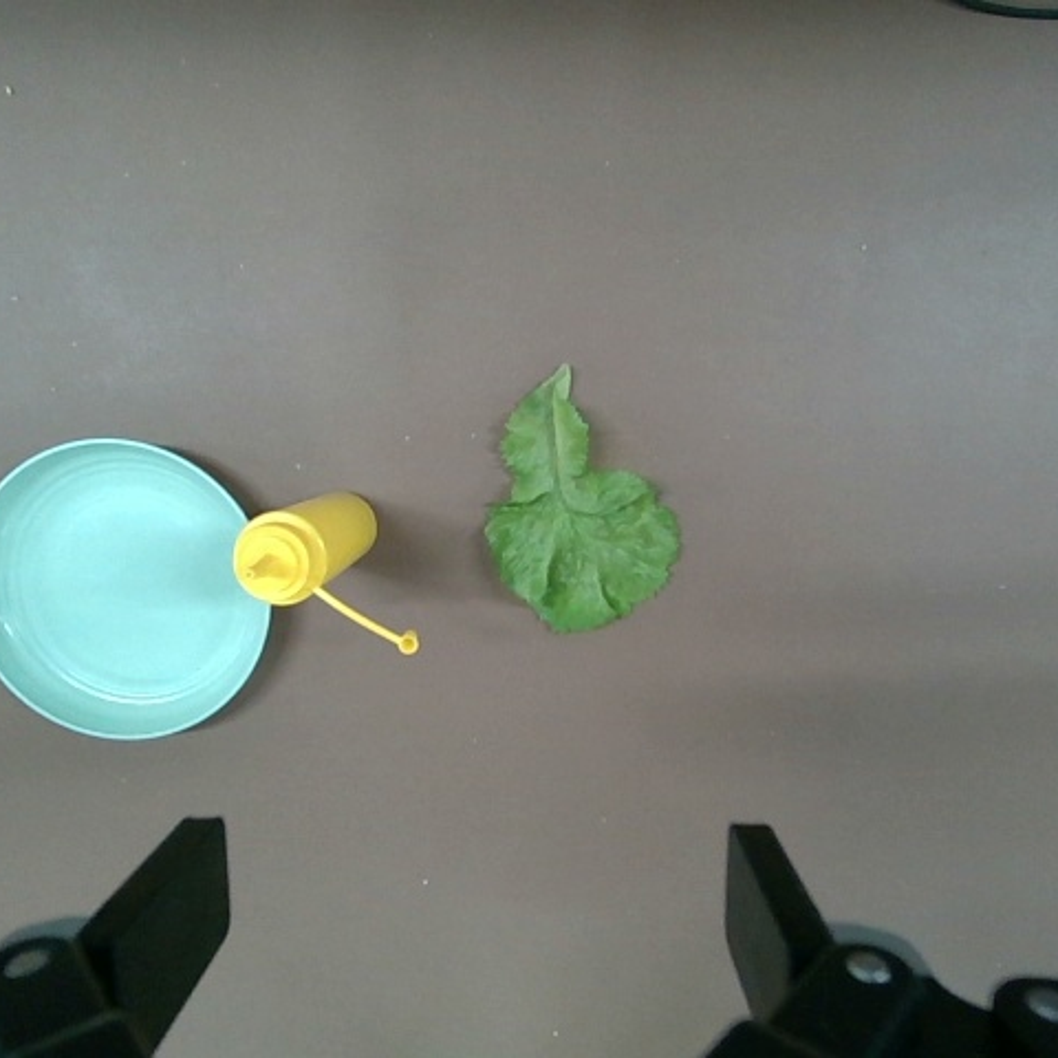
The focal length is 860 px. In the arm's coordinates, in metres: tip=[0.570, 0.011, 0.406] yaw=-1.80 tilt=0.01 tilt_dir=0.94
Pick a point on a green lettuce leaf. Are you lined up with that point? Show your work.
Green lettuce leaf: at (583, 538)
Going straight down, the gripper lands at: (522, 556)
Error right in the image ≈ 0.038 m
Error up in the image ≈ 0.011 m
Image right, in the arm's axes = (cos(yaw), sin(yaw)) = (cos(-1.80), sin(-1.80)) = (-0.227, -0.974)
Image up, in the arm's axes = (-sin(yaw), cos(yaw)) = (0.974, -0.227)
Move = error right * image right + error up * image up = 0.038 * (-0.227, -0.974) + 0.011 * (0.974, -0.227) = (0.002, -0.040) m
New position = tip + move = (0.570, 0.011) + (0.002, -0.040) = (0.572, -0.029) m
Length of the move = sqrt(0.002^2 + (-0.040)^2) = 0.040 m
Lined up (within 0.02 m)? 0.040 >= 0.02, so no
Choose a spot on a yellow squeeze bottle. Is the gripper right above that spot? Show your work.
Yellow squeeze bottle: at (294, 549)
Going straight down, the gripper lands at: (522, 556)
Error right in the image ≈ -0.109 m
Error up in the image ≈ 0.025 m
Image right, in the arm's axes = (cos(yaw), sin(yaw)) = (cos(-1.80), sin(-1.80)) = (-0.227, -0.974)
Image up, in the arm's axes = (-sin(yaw), cos(yaw)) = (0.974, -0.227)
Move = error right * image right + error up * image up = -0.109 * (-0.227, -0.974) + 0.025 * (0.974, -0.227) = (0.049, 0.100) m
New position = tip + move = (0.570, 0.011) + (0.049, 0.100) = (0.619, 0.111) m
Length of the move = sqrt(0.049^2 + 0.100^2) = 0.111 m
Lined up (within 0.02 m)? 0.111 >= 0.02, so no
